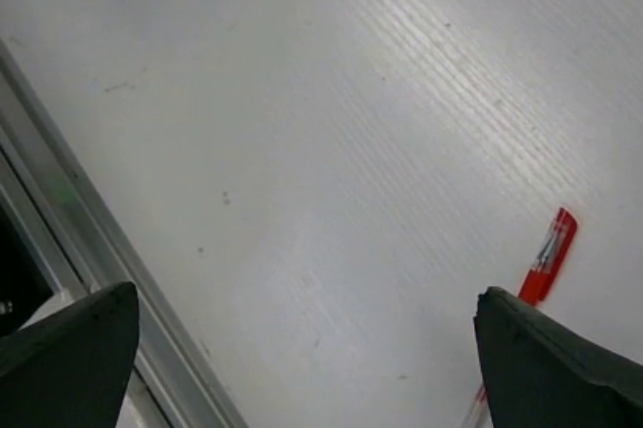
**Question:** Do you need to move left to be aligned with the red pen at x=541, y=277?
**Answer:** No.

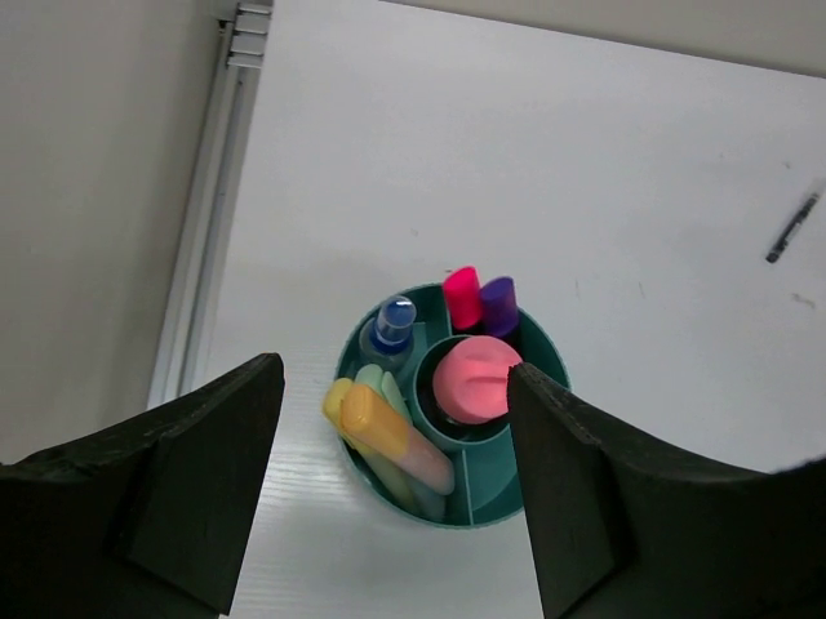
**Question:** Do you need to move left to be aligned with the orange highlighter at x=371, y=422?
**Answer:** Yes.

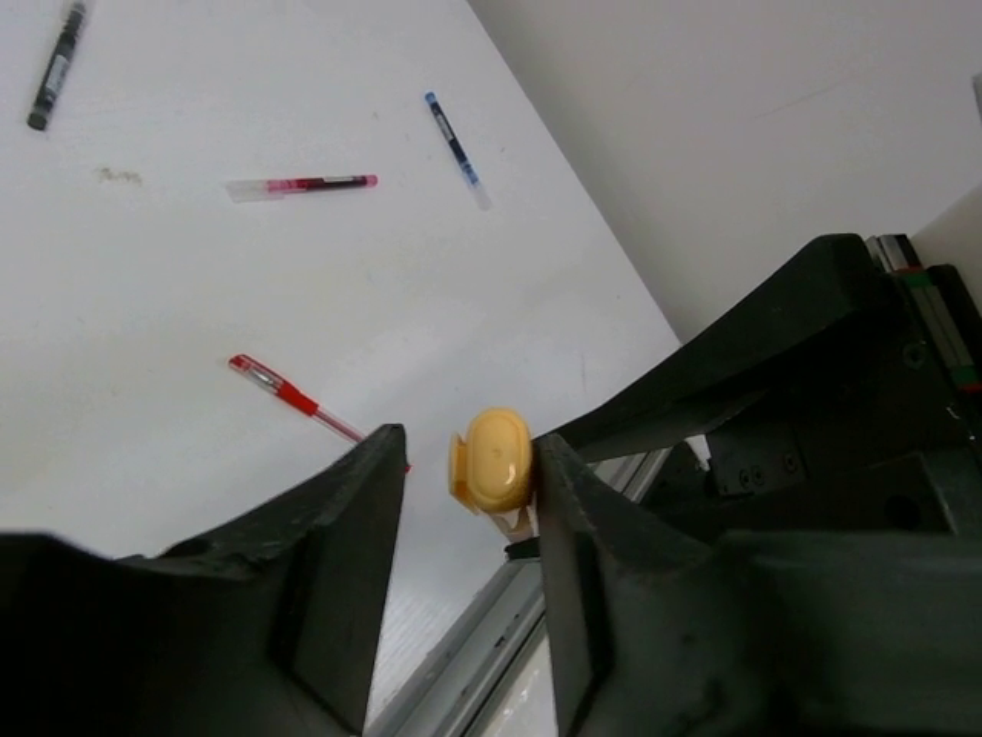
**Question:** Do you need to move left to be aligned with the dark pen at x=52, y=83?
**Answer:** Yes.

